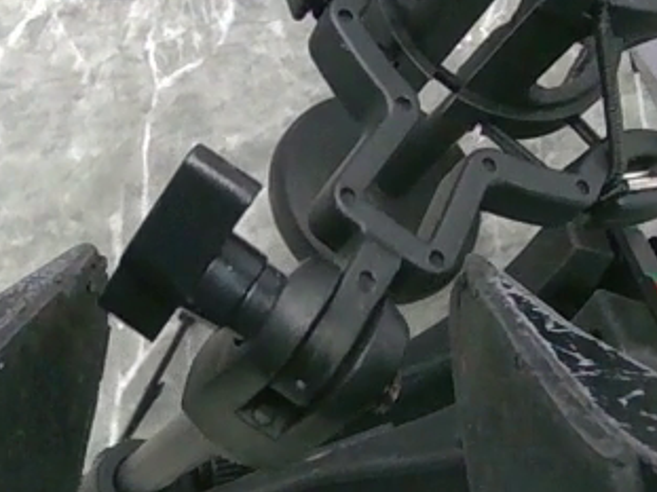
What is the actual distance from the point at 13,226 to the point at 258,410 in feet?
0.86

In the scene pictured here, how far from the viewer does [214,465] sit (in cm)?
23.4

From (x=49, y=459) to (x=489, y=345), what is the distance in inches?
2.18

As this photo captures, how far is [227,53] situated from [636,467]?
41.5 cm

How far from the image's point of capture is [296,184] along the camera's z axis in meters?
0.43

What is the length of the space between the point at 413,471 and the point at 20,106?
0.28m

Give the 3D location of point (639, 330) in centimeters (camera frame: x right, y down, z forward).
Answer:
(6.4, 1.7, 19.0)

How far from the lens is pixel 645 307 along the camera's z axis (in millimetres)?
197

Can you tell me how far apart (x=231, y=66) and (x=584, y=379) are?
385 millimetres

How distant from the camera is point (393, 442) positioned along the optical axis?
219 millimetres

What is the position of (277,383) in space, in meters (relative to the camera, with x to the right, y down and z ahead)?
(-0.008, 0.022, 0.151)

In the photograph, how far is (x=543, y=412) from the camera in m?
0.09

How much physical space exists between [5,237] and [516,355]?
0.33 m

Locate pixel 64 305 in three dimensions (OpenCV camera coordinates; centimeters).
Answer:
(-3.4, 0.7, 11.8)

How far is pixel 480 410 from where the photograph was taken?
12.0 centimetres

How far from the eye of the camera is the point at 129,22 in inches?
17.56

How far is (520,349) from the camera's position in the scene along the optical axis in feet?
0.33

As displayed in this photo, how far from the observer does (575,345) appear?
0.10 meters

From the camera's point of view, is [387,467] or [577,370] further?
[387,467]
